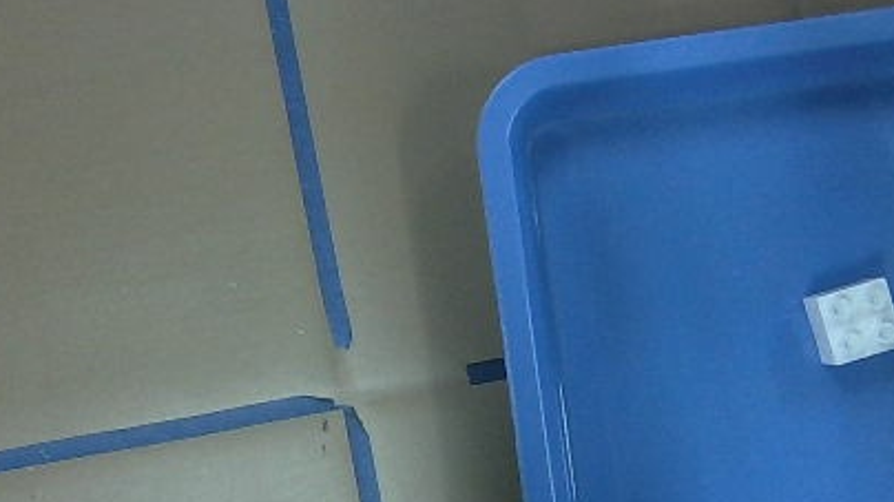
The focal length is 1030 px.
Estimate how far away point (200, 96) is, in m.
0.485
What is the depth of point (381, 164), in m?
0.483
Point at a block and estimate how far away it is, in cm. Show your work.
Pixel: (853, 319)
Edge pixels: (843, 286), (865, 358)
Span in the image = sqrt((865 - 843)^2 + (358 - 286)^2) = 75 px
True span ≈ 3.4 cm
Depth = focal length * true span / span in the image = 1030 * 3.4 / 75 = 46.7 cm
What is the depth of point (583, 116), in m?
0.475
